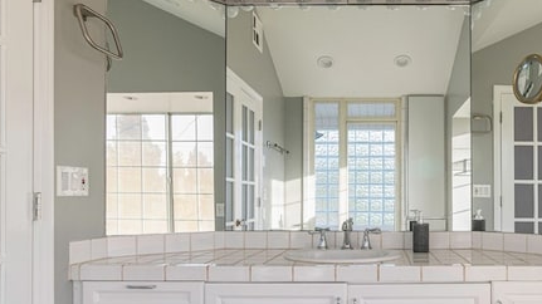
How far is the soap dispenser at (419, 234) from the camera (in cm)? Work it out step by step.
Opposite edges: (419, 210), (419, 253)
True size: about 20.2 cm
Apparent size = 253 - 210 = 43 px
Focal length: about 450 px
Distance from the camera = focal length * true size / apparent size = 450 * 20.2 / 43 = 211.4 cm
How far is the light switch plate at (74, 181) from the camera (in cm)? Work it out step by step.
Opposite edges: (56, 181), (89, 181)
True size: about 12.8 cm
Apparent size = 89 - 56 = 33 px
Distance from the camera = focal length * true size / apparent size = 450 * 12.8 / 33 = 174.5 cm
